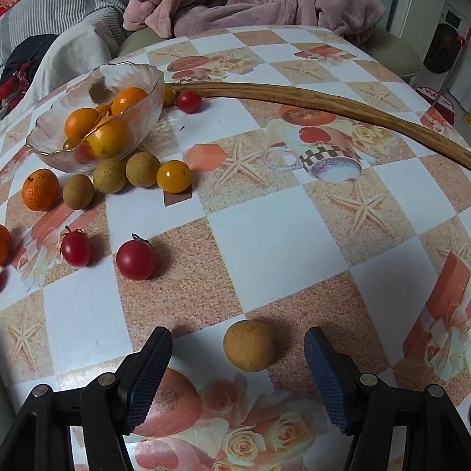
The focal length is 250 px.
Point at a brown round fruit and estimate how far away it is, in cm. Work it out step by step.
Pixel: (249, 340)
Edge pixels: (223, 345), (275, 345)
Size in the image = 275 - 223 = 52 px
True size ≈ 2.3 cm
Distance from the camera = focal length * true size / size in the image = 250 * 2.3 / 52 = 11.1 cm
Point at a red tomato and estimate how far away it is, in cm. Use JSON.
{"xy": [136, 255], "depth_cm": 12.2}
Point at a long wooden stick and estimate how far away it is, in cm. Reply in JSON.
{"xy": [293, 96], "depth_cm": 17.7}
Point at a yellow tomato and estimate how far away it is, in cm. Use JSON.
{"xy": [174, 175], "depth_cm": 14.1}
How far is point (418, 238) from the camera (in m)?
0.138
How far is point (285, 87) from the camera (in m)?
0.183
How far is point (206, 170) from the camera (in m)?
0.161
